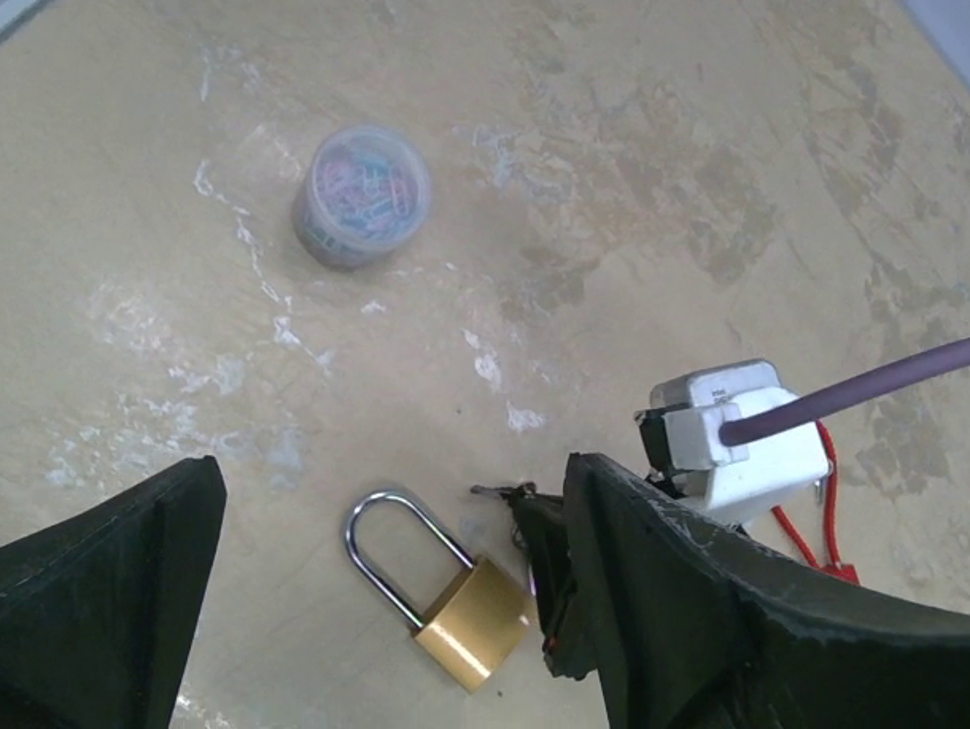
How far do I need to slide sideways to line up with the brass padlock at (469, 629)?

0.028 m right or so.

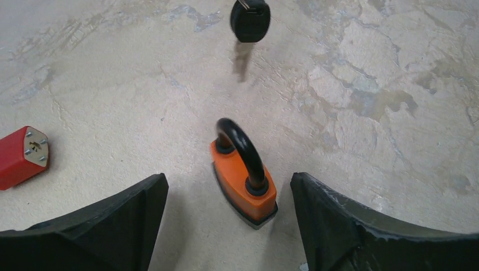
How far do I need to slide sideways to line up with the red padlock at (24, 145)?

0.134 m left or so.

